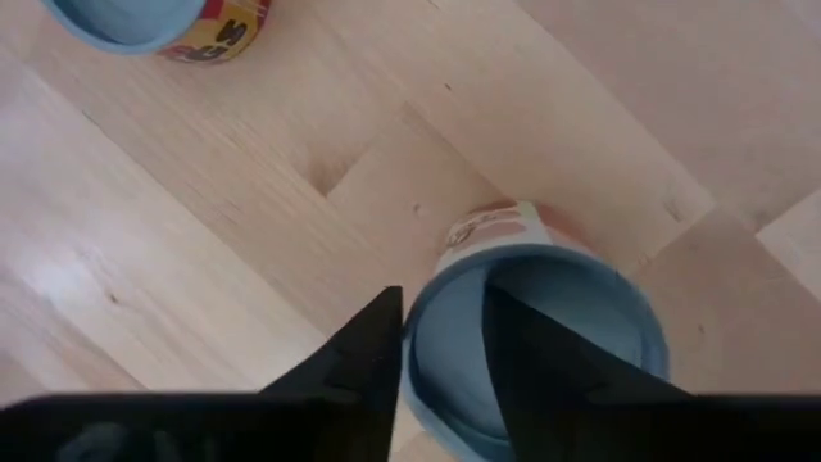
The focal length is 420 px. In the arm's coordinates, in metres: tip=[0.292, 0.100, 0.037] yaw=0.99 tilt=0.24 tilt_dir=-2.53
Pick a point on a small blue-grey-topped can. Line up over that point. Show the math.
Small blue-grey-topped can: pixel (515, 238)
Going straight down, the gripper lands at: (450, 301)
Error right in the picture ~ 0.016 m
Error up in the picture ~ 0.018 m
Picture right, in the arm's axes = (cos(yaw), sin(yaw)) = (cos(0.99), sin(0.99)) = (0.549, 0.836)
Picture up, in the arm's axes = (-sin(yaw), cos(yaw)) = (-0.836, 0.549)
Move = error right * picture right + error up * picture up = 0.016 * (0.549, 0.836) + 0.018 * (-0.836, 0.549) = (-0.006, 0.023) m
Goal = tip + move = (0.292, 0.100) + (-0.006, 0.023) = (0.286, 0.123) m
Distance to move = sqrt((-0.006)**2 + 0.023**2) = 0.024 m
Already lined up (within 0.02 m)? 0.024 >= 0.02, so no
